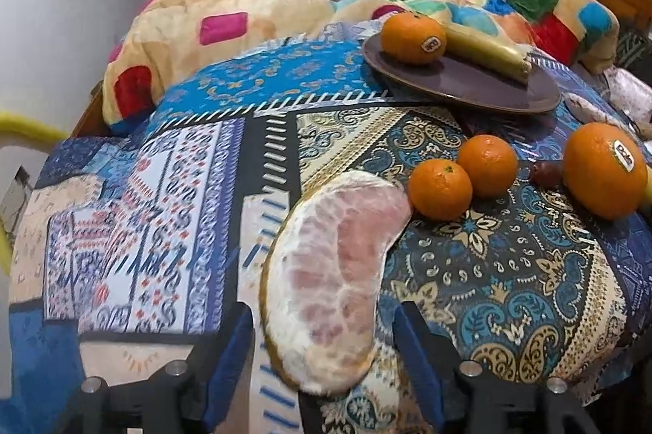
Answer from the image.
Moving the peeled pomelo wedge over to the brown plate at 450,77 requires a horizontal shift in the frame to the right.
the depth move for the brown plate at 450,77 to reach the peeled pomelo wedge, relative to the camera, is closer
The way the peeled pomelo wedge must go, vertically in the frame, to land at the brown plate at 450,77 is up.
